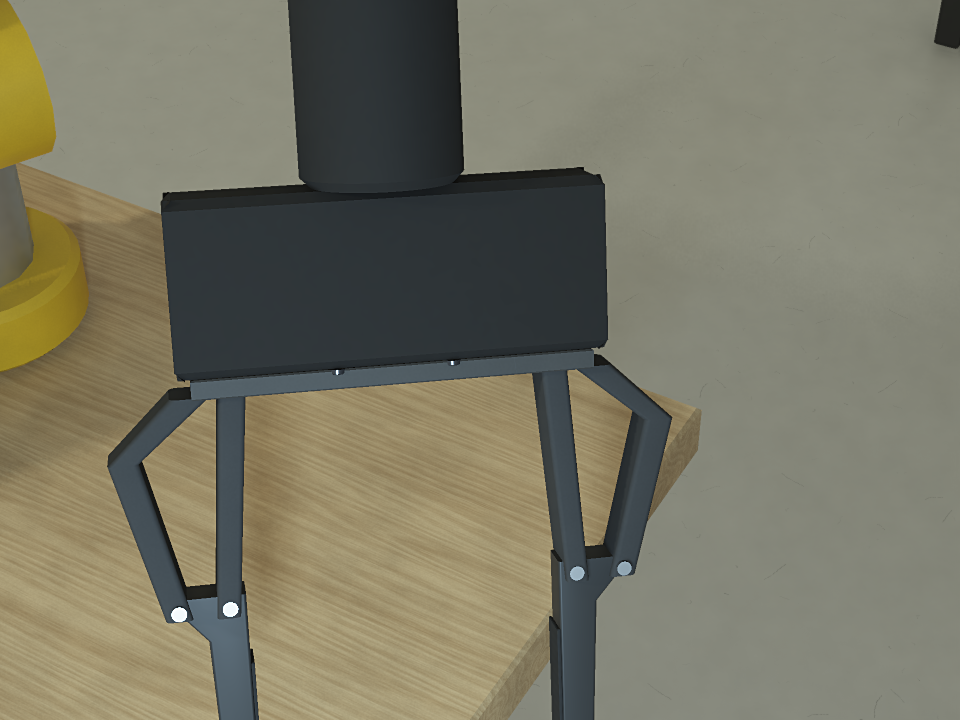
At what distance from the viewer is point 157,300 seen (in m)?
0.855

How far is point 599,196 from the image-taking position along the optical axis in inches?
19.20

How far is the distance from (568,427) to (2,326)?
15.15 inches

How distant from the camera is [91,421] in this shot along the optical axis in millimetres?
786

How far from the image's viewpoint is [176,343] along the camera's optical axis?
47.4 cm

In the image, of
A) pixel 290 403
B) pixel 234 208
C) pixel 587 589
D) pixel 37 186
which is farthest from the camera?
pixel 37 186

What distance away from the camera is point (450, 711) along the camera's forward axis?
65.5 centimetres

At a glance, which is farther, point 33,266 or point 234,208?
point 33,266

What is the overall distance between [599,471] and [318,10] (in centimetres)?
34.7

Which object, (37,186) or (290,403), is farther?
(37,186)

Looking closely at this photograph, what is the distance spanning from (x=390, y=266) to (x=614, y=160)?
6.483 ft

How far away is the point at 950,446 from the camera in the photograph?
1960 mm

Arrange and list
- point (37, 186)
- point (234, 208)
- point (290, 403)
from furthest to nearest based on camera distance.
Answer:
1. point (37, 186)
2. point (290, 403)
3. point (234, 208)

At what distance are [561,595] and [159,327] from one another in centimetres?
37.9

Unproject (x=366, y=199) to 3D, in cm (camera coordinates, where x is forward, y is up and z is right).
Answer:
(47.5, 4.5, -3.2)

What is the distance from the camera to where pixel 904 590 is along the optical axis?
1790 mm

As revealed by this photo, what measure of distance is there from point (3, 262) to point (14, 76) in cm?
10.0

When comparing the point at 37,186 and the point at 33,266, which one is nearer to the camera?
the point at 33,266

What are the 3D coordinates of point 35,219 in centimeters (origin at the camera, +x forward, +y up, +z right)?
(85.0, 7.1, -22.5)

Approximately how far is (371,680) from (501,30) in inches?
85.00

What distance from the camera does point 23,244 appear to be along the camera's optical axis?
0.812 metres

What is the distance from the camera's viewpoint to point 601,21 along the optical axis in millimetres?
2740

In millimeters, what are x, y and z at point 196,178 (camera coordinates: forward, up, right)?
(2403, 260, -406)
